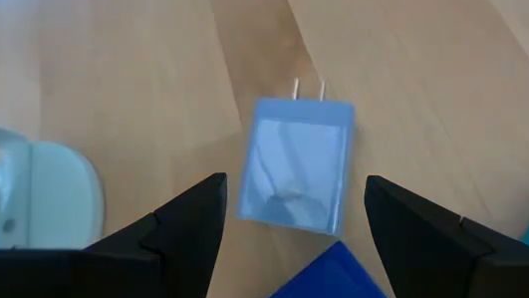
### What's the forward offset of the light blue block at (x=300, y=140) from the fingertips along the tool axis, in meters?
0.032 meters.

